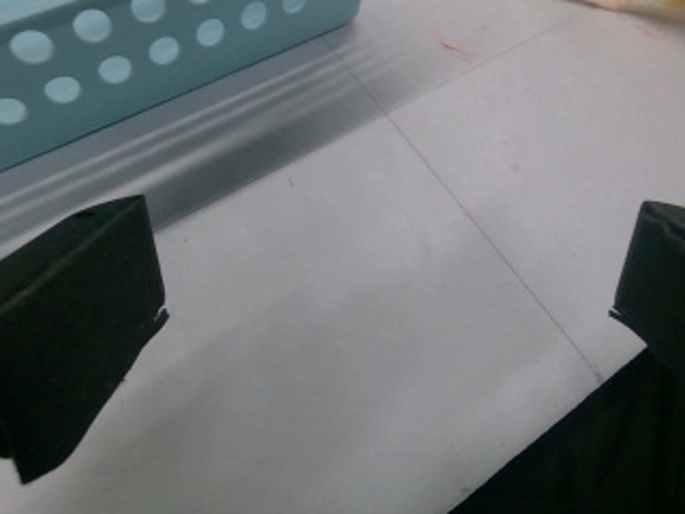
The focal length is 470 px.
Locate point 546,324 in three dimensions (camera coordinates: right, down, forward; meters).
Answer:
(0.061, 0.020, 0.137)

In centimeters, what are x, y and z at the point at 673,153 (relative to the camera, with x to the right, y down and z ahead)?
(12.1, -3.8, 16.4)

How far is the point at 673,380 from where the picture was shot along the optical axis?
0.130 meters

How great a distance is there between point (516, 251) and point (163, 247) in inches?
4.27

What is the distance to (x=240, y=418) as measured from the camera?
12.3cm

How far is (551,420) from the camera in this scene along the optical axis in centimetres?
12.6

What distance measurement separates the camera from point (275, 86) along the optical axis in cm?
16.4

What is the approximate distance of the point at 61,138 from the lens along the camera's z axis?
0.478ft

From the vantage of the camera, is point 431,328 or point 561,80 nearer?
point 431,328

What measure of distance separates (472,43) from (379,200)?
0.080 metres

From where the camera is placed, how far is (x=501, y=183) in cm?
15.5

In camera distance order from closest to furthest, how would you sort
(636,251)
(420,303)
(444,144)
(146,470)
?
(636,251), (146,470), (420,303), (444,144)

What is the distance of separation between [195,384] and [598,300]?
0.397 feet

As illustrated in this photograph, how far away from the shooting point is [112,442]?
11.9cm

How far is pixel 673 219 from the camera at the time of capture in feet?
0.237

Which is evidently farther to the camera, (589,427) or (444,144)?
(444,144)

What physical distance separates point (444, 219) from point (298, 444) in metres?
0.080
